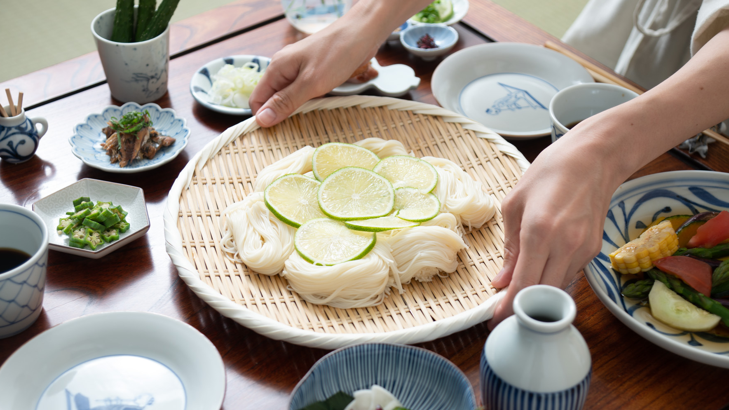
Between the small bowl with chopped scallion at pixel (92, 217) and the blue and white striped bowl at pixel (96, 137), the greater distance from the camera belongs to the blue and white striped bowl.
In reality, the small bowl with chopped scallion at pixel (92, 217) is 8.2cm wide.
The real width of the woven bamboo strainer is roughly 26.6cm.
